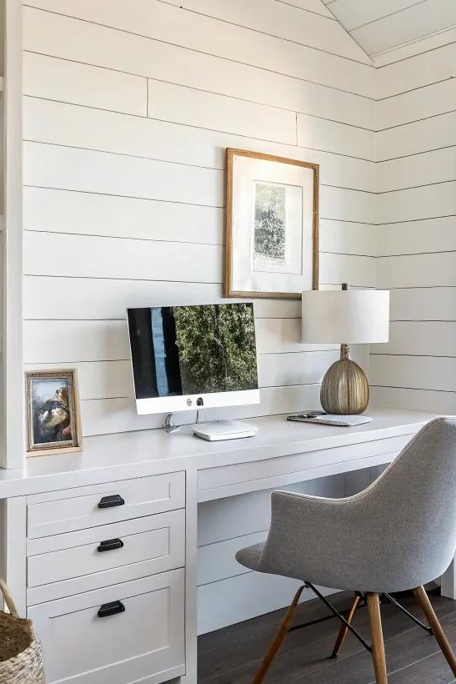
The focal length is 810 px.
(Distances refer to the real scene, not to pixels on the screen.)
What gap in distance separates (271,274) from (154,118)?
2.57 feet

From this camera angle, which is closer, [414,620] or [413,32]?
[414,620]

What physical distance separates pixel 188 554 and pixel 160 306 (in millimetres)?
838

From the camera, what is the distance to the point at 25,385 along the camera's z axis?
2.50 m

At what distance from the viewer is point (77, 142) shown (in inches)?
106

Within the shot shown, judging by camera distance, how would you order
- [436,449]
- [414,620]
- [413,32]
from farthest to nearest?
[413,32], [414,620], [436,449]

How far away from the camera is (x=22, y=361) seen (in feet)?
7.63

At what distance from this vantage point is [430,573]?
7.33 feet

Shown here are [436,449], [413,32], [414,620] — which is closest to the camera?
[436,449]

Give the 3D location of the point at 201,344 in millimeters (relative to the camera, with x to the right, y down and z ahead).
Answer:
(-89, 7, 2800)

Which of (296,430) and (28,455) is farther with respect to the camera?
(296,430)

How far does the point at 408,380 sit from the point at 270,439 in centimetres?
112

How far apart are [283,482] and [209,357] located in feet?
1.64

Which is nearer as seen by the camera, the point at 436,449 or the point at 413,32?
the point at 436,449

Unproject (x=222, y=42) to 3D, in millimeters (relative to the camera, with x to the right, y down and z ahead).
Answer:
(-23, -1167, 3083)

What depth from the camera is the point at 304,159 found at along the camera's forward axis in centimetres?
339

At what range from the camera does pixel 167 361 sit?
2723 mm

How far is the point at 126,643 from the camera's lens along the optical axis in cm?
233

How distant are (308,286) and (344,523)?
1428mm

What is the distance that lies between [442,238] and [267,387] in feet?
3.23

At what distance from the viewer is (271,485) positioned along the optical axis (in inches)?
103

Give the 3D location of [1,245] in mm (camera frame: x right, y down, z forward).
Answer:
(-619, -267, 2243)

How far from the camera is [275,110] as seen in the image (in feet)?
10.7
